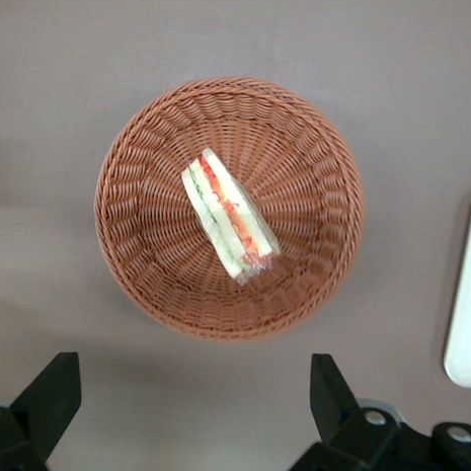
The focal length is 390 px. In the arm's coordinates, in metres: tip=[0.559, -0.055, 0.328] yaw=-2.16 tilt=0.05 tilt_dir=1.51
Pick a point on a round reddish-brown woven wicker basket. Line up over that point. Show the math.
Round reddish-brown woven wicker basket: pixel (291, 187)
Where the gripper would land: (223, 245)
Error right in the picture ≈ 0.075 m
Error up in the picture ≈ 0.045 m
Picture right, in the arm's axes = (cos(yaw), sin(yaw)) = (cos(-2.16), sin(-2.16)) = (-0.556, -0.831)
Picture up, in the arm's axes = (-sin(yaw), cos(yaw)) = (0.831, -0.556)
Move = error right × picture right + error up × picture up = 0.075 × (-0.556, -0.831) + 0.045 × (0.831, -0.556) = (-0.004, -0.087) m
Goal = tip + move = (0.559, -0.055) + (-0.004, -0.087) = (0.555, -0.142) m
Length of the move = √((-0.004)² + (-0.087)²) = 0.087 m
Lined up before moving (within 0.02 m)? 0.087 ≥ 0.02, so no
